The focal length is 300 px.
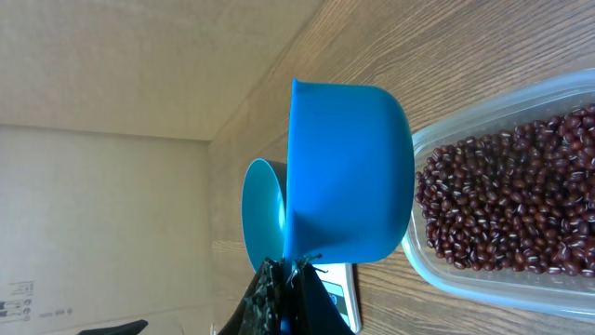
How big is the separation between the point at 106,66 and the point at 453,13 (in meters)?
0.608

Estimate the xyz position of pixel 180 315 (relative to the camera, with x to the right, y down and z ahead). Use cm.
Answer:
(-41.4, 54.3, 108.5)

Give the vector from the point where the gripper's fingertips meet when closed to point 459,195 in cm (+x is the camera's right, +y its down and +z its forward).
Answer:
(12.0, -1.3, 12.3)

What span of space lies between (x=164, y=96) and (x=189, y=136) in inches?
12.56

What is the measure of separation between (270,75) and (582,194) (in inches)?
22.63

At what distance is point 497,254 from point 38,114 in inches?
39.10

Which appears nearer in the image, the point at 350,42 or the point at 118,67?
the point at 350,42

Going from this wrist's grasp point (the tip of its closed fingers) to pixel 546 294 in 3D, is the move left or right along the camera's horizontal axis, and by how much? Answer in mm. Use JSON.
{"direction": "right", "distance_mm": 140}

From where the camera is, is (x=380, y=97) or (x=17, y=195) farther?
(x=17, y=195)

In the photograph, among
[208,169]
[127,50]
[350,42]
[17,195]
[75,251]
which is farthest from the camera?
[208,169]

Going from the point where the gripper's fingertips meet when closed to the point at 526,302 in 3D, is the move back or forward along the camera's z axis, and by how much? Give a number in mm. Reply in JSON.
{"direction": "forward", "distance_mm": 66}

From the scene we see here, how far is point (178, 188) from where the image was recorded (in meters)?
1.120

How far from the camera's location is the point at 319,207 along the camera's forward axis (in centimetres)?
9.1

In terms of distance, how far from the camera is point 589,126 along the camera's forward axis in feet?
0.530

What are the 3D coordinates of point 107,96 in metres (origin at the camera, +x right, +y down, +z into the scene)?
(-0.443, -0.164, 0.706)

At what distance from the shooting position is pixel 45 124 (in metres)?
0.819

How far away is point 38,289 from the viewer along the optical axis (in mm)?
894

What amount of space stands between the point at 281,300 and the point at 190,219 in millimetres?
1143

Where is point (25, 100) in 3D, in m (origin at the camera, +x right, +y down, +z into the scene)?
(-0.620, -0.152, 0.687)

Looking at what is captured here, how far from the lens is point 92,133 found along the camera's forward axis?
0.960 meters

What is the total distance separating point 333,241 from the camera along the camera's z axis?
0.094 m

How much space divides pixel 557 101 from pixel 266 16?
0.447 m

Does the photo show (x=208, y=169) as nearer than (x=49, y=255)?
No

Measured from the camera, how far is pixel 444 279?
8.11 inches

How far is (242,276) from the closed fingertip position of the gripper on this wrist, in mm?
776

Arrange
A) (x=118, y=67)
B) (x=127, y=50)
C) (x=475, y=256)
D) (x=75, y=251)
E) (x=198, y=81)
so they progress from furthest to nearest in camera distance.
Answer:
(x=75, y=251) > (x=198, y=81) > (x=118, y=67) > (x=127, y=50) > (x=475, y=256)

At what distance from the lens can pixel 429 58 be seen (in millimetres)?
297
